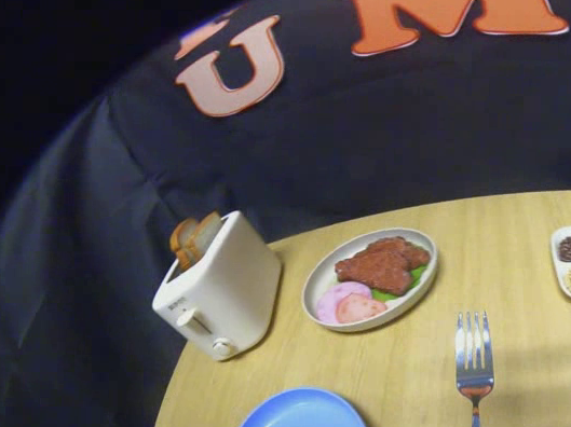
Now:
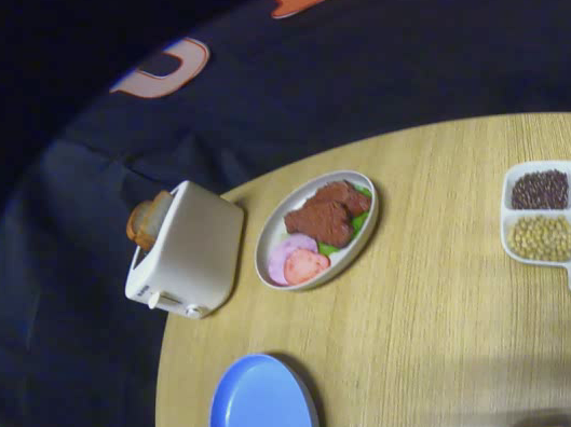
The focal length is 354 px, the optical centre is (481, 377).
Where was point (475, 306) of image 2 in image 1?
[543, 342]
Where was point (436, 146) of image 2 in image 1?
[479, 217]
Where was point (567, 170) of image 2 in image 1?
out of view
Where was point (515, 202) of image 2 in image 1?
[564, 257]
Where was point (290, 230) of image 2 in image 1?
[341, 277]
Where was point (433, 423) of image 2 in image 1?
out of view
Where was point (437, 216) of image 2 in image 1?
[493, 271]
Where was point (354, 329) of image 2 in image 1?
[417, 367]
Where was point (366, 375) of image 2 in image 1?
[433, 410]
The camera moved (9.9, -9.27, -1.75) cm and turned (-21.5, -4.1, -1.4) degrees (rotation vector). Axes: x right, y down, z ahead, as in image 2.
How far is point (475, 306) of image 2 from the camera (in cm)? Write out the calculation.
Match in image 1: (543, 342)
Lens distortion: too large to triangulate
Estimated depth ≈ 33.9 cm
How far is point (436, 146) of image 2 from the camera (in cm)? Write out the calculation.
Match in image 1: (479, 217)
Lens distortion: too large to triangulate
Estimated depth ≈ 38.1 cm
